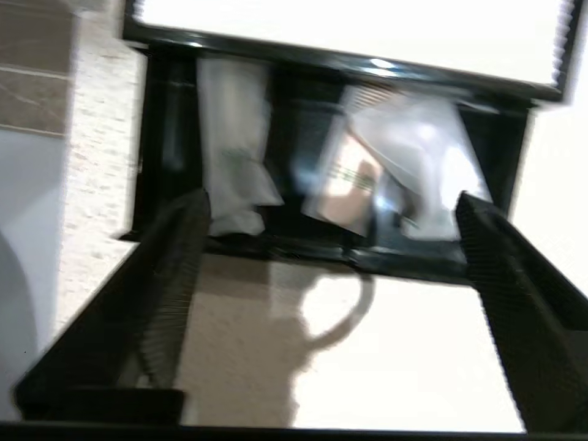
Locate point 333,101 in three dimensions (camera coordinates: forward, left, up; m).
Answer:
(0.239, -0.023, 0.071)

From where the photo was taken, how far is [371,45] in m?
0.190

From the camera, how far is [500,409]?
0.908 ft

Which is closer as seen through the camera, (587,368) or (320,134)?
(587,368)

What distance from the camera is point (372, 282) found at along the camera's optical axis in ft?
0.881

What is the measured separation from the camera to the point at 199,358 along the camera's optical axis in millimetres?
276

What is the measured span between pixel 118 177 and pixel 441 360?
0.251 m

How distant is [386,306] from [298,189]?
0.101m

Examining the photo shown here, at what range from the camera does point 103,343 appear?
0.073 meters

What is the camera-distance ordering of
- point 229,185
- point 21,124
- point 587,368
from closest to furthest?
point 587,368
point 229,185
point 21,124

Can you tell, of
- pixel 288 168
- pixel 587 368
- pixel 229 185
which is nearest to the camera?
pixel 587 368

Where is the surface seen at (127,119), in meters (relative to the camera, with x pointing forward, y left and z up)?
(0.258, 0.107, 0.065)

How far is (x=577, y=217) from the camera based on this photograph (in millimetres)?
268

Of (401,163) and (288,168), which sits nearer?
(401,163)

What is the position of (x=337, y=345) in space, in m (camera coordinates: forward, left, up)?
(0.274, -0.030, -0.086)

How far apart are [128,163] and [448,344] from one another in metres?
0.247

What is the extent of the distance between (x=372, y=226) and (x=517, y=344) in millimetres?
158

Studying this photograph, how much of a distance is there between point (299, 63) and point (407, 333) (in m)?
0.188

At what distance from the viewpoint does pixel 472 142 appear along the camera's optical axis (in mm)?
229

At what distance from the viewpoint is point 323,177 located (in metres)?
0.243

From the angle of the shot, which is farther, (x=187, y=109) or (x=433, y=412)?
(x=433, y=412)

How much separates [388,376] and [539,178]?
0.555 feet

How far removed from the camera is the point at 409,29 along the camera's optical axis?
0.621 ft
